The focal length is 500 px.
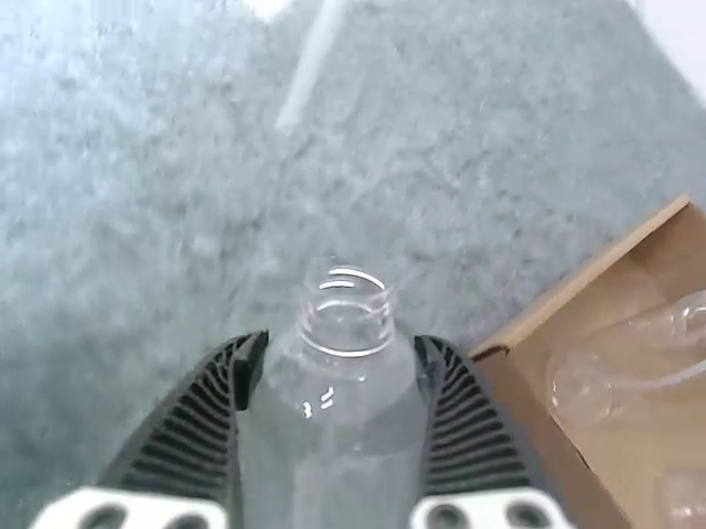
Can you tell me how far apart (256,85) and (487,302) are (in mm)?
163

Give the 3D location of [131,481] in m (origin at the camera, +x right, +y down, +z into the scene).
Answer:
(-0.037, 0.034, 0.080)

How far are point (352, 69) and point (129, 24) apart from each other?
4.60 inches

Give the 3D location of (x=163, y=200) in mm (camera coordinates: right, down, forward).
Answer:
(-90, -30, 225)

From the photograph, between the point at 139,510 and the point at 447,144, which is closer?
the point at 139,510

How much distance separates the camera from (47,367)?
19.0cm

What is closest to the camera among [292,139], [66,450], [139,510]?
[139,510]

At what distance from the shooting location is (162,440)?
0.091 m

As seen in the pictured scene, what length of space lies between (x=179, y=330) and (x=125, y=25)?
162 mm

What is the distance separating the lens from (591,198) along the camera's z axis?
0.297 meters

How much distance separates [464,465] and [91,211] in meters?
0.195

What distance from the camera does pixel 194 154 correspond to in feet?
0.778

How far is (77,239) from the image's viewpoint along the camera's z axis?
0.688 ft

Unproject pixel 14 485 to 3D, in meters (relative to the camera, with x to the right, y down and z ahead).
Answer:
(-0.123, 0.078, 0.174)

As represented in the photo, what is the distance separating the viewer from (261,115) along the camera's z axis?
255 millimetres

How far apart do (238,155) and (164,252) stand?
6.0 cm

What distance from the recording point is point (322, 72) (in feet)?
0.904

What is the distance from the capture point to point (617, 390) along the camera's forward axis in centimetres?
26.3

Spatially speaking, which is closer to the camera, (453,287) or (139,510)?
(139,510)

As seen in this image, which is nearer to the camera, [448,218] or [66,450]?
[66,450]

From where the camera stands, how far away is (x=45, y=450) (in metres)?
0.181

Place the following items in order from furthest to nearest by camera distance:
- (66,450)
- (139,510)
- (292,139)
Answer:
(292,139) > (66,450) > (139,510)
